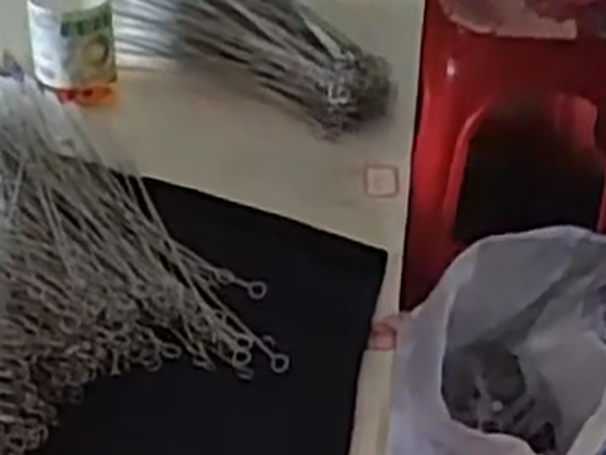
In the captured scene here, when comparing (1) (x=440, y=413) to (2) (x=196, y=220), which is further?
(1) (x=440, y=413)

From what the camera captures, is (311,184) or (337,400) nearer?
(337,400)

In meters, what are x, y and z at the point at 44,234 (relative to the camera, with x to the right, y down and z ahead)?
(-0.145, 0.004, 0.641)

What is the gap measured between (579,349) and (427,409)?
209mm

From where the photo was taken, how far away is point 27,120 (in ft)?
2.521

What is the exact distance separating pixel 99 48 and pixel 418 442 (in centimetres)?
36.3

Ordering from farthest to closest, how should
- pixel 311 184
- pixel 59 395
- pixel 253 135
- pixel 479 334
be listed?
pixel 479 334
pixel 253 135
pixel 311 184
pixel 59 395

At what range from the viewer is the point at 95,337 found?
2.038ft

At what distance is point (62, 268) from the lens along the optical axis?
2.060 feet

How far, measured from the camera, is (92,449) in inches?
23.47

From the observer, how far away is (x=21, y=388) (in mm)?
585

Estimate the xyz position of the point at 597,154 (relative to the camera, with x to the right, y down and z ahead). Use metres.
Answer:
(0.430, -0.105, 1.683)

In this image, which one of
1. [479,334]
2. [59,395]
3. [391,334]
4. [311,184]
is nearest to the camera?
[59,395]

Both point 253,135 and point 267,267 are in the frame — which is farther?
point 253,135

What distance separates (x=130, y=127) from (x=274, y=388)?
0.317 metres

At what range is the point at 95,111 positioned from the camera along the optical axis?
848mm

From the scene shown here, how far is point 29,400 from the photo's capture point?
586 millimetres

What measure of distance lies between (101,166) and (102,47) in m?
0.101

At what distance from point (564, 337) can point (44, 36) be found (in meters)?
0.505

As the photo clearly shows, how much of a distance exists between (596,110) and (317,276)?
38.02 inches

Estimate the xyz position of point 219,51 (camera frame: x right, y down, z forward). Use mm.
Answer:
(-64, -134, 885)

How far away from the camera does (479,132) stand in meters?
1.526

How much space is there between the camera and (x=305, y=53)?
84.0cm
